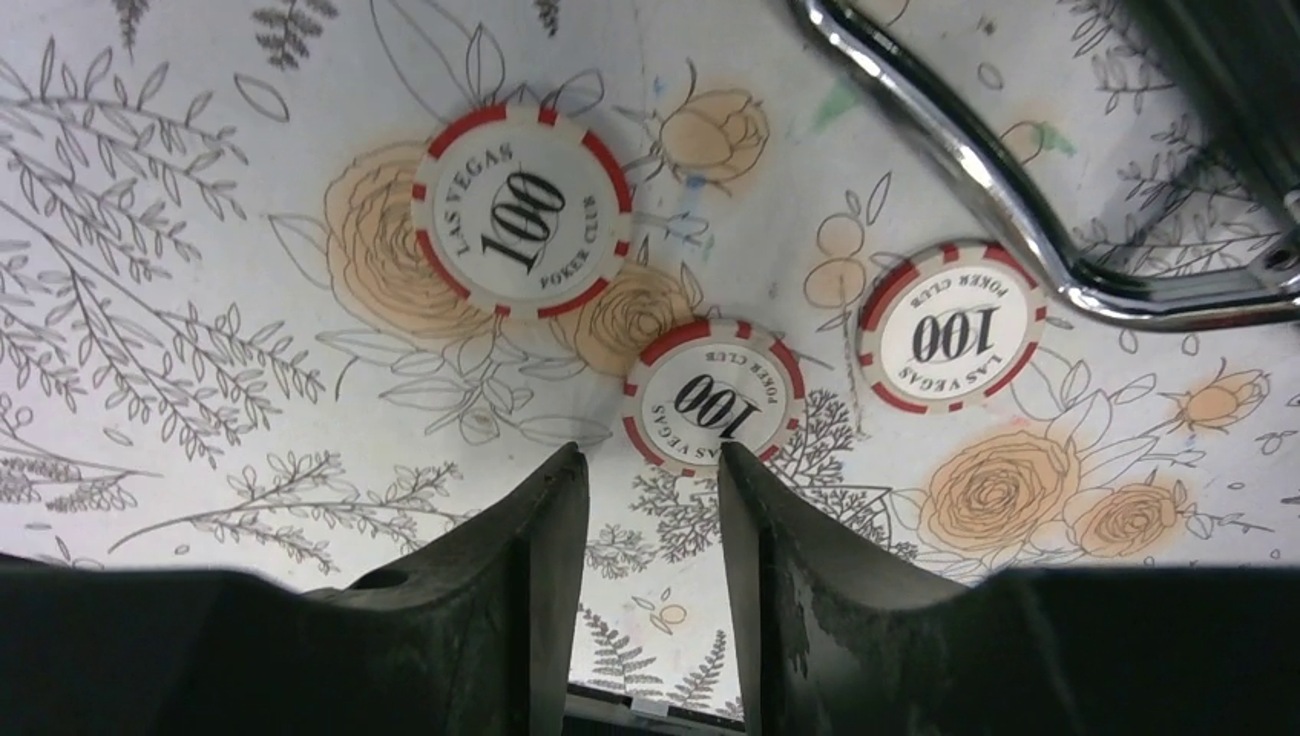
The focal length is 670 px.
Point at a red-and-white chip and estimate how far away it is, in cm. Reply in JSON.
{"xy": [521, 195], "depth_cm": 11.9}
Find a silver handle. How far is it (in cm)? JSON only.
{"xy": [1248, 295], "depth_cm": 11.3}
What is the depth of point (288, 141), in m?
0.115
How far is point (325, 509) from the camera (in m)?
0.157
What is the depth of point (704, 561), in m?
0.174
